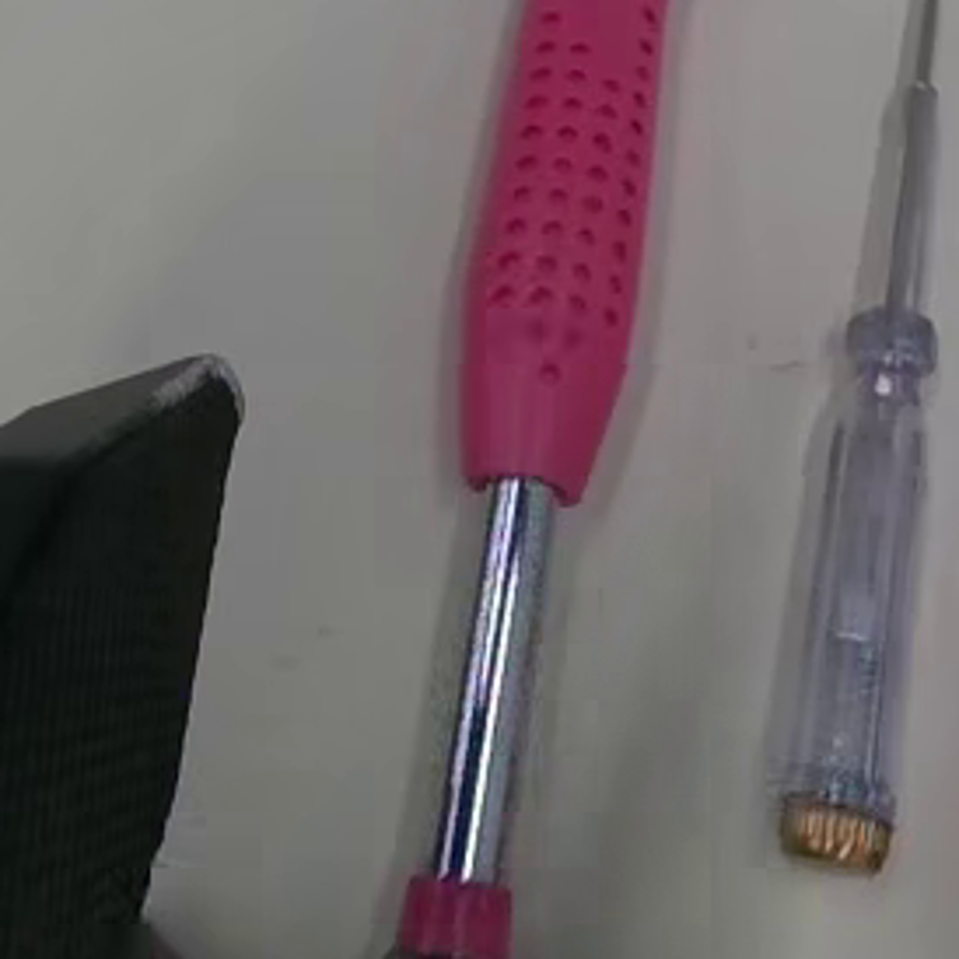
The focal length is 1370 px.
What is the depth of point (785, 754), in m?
0.165
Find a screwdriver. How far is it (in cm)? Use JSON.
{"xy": [834, 813], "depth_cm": 16.1}
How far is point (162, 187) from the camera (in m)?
0.180
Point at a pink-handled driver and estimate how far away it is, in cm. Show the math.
Location: (572, 159)
Edge pixels: (462, 378), (615, 401)
Span in pixels = √((615 - 462)² + (401 - 378)²) = 155 px
True span ≈ 1.9 cm
Distance = focal length × true span / span in pixels = 1370 × 1.9 / 155 = 16.8 cm
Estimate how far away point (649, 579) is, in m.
0.171
